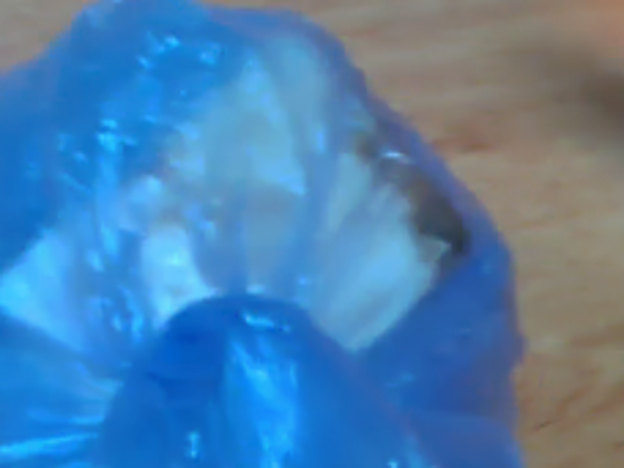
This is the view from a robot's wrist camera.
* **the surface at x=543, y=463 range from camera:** 0.380m
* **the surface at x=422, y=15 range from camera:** 0.399m
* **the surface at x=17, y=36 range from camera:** 0.374m
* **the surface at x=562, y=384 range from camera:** 0.386m
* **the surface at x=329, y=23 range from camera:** 0.393m
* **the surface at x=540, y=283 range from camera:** 0.391m
